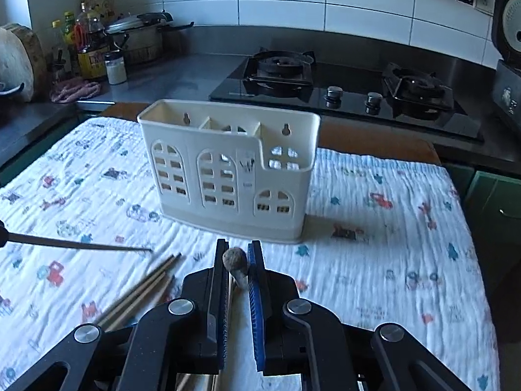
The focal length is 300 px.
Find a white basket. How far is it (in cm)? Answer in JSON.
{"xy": [230, 168], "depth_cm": 30.9}
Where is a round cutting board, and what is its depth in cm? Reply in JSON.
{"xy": [15, 53], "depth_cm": 72.8}
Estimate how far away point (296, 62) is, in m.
0.86
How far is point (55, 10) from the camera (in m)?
0.91
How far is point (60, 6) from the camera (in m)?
0.92
